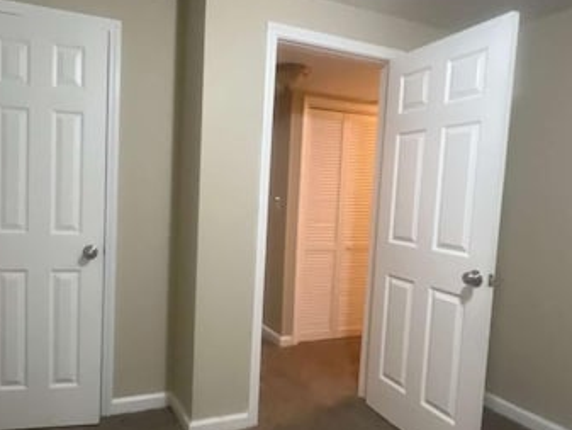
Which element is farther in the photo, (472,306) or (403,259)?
(403,259)

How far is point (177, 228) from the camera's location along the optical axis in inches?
90.6

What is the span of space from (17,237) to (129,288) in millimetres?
598

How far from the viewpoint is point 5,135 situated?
188 centimetres

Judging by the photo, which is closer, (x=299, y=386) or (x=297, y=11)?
(x=297, y=11)

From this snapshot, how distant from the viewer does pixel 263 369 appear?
118 inches

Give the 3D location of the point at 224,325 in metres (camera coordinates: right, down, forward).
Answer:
(-0.32, 0.56, 2.14)

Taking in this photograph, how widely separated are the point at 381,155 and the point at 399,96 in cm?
34

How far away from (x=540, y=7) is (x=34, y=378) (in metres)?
3.23

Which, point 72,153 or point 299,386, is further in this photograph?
point 299,386

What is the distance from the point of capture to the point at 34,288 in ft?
6.49

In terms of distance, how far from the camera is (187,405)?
2.13 m

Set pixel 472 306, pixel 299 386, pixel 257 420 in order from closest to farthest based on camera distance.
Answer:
pixel 472 306 → pixel 257 420 → pixel 299 386

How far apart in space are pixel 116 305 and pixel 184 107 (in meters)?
1.10

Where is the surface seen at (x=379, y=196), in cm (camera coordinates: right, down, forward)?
(52, -10, 256)

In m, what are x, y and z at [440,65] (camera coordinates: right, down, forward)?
(0.72, -0.71, 2.15)

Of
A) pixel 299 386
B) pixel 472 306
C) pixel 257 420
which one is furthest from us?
pixel 299 386

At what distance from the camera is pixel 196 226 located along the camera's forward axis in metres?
2.06

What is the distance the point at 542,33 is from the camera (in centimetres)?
256

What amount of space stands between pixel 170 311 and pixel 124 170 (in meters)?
0.81

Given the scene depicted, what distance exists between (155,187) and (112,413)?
123cm

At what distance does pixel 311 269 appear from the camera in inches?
144

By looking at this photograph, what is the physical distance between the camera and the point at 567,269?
7.86 feet
